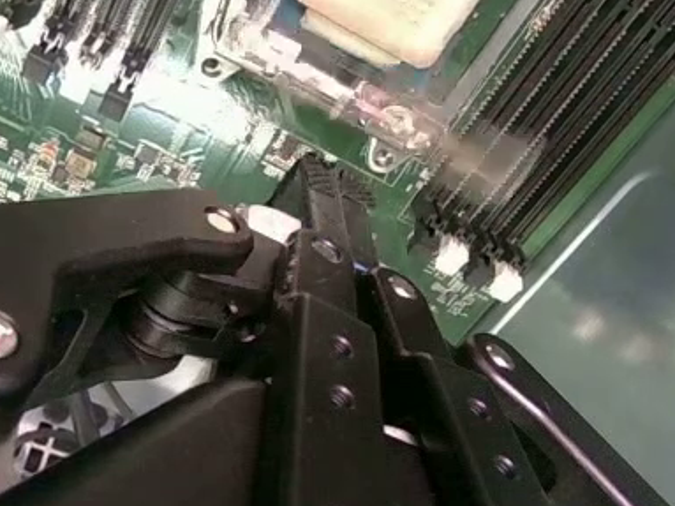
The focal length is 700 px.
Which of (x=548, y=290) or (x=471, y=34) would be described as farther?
(x=548, y=290)

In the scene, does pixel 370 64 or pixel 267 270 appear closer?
pixel 267 270

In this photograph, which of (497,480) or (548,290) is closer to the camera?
(497,480)

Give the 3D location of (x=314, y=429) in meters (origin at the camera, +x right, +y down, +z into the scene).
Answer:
(-0.003, 0.019, 0.075)

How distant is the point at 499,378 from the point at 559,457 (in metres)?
0.01

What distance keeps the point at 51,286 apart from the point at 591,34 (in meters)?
0.16

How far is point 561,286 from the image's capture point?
220mm

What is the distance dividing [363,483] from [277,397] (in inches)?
0.60

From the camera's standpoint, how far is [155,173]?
202 mm

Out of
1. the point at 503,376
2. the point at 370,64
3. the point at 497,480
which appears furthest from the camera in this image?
the point at 370,64

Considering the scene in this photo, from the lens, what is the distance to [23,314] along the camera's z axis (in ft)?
0.23

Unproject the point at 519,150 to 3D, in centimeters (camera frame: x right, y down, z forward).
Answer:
(5.2, -2.9, 20.7)

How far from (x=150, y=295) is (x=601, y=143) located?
0.497 ft

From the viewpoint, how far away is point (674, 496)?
0.520 ft

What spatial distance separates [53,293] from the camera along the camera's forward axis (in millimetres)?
77

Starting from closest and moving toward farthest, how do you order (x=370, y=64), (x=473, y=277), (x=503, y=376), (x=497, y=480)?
(x=497, y=480)
(x=503, y=376)
(x=370, y=64)
(x=473, y=277)

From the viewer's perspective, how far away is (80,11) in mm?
171

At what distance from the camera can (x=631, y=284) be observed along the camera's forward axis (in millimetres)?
195

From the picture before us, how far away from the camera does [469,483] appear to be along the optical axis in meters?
0.08

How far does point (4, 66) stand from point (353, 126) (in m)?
0.10

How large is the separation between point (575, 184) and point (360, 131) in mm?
67

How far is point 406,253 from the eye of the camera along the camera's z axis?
0.23 meters

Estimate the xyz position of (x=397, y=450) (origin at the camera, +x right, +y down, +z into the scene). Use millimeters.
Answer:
(8, 26, 92)
